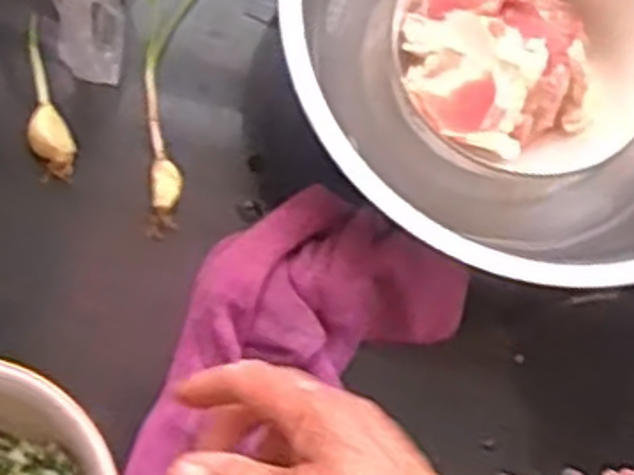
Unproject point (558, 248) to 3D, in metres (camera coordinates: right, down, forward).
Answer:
(0.125, 0.003, 0.551)

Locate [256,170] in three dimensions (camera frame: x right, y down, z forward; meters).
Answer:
(-0.037, -0.040, 0.580)

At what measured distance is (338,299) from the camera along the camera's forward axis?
20.14 inches

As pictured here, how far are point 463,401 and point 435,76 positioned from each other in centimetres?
17.7

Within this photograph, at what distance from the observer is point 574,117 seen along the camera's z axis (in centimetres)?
55.9

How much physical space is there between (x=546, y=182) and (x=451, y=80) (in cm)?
8.5

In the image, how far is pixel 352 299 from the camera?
515mm

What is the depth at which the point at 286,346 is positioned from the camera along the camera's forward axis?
0.50m

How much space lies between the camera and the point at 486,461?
549 mm

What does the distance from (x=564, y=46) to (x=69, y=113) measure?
26.8 centimetres

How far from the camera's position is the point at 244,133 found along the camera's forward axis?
57.7cm

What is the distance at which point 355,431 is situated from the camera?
38.9 centimetres

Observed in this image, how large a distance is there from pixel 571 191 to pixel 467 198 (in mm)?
55

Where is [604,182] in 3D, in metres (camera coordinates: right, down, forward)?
(0.152, -0.032, 0.559)

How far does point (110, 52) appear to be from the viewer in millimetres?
523

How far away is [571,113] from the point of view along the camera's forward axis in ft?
1.83
